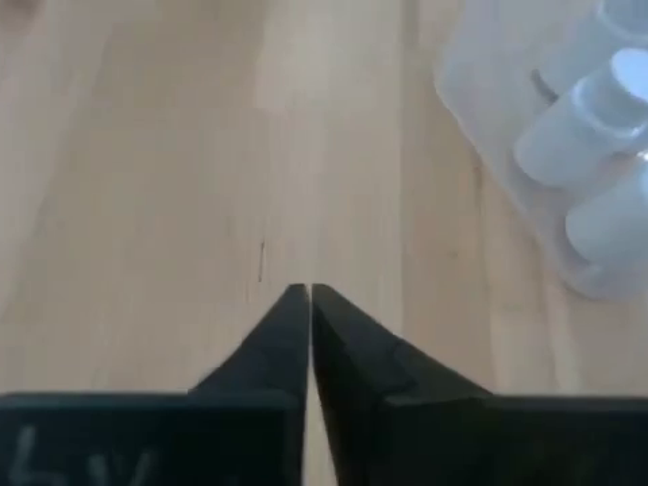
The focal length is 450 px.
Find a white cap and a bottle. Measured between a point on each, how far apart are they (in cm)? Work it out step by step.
White cap: at (633, 88), depth ≈ 20.7 cm
Bottle: at (601, 115), depth ≈ 21.9 cm
Difference in the image plane ≈ 1.1 cm
Depth difference = 21.9 - 20.7 = 1.2 cm
Straight-line distance = √(difference in the image plane² + depth difference²) = √(1.1² + 1.2²) = 1.6 cm
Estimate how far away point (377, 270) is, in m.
0.23
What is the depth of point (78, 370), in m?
0.19
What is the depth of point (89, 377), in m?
0.19
